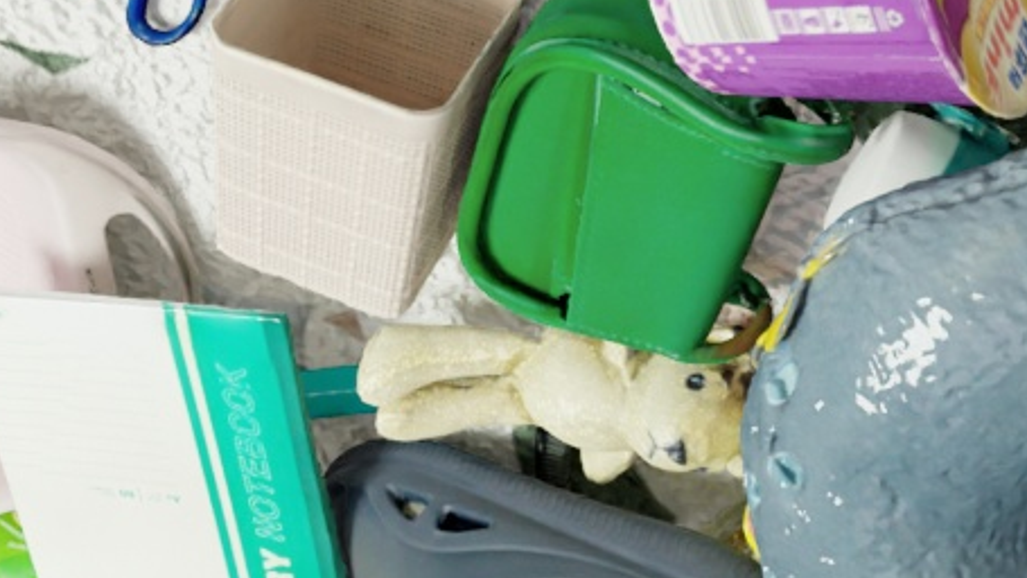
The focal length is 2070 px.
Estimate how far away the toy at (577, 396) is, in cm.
79.6
